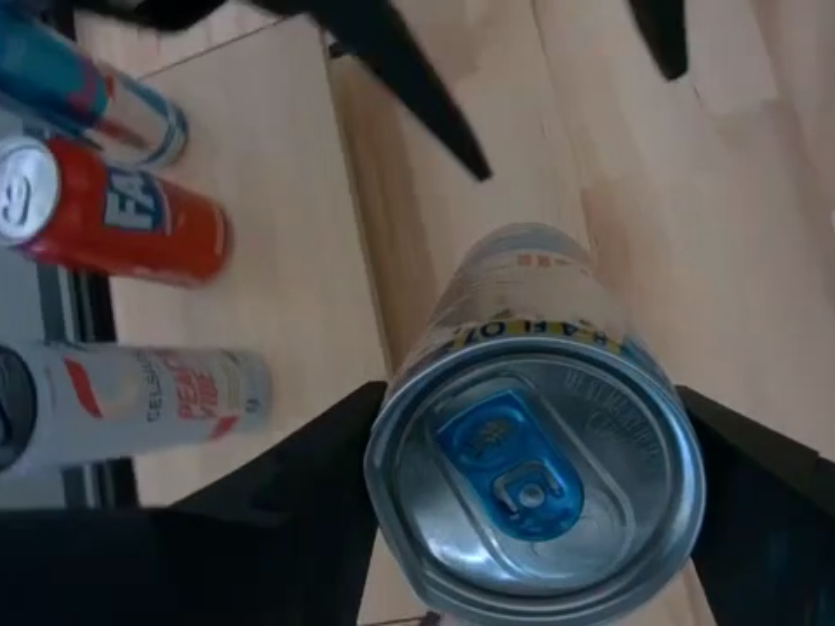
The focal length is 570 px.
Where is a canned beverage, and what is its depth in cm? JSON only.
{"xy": [93, 216], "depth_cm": 28.1}
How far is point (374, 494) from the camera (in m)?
0.086
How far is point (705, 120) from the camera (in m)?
0.365
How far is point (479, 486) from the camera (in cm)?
8.4
